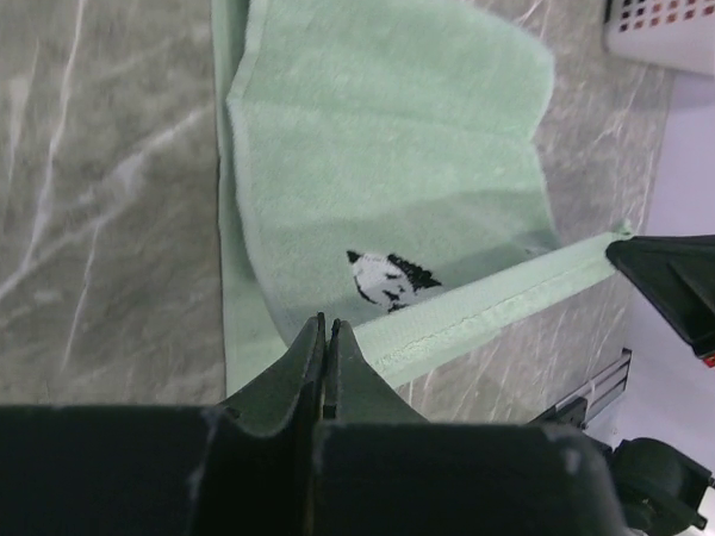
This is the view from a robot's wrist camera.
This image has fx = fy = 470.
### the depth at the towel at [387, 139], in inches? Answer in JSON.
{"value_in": 10.9}

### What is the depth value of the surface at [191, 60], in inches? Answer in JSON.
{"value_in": 7.6}

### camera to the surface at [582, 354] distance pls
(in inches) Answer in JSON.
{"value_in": 23.5}

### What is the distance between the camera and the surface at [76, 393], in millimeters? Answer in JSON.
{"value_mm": 187}

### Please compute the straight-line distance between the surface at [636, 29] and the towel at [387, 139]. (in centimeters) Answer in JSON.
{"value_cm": 31.1}

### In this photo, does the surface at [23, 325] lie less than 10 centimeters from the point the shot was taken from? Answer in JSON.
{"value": false}

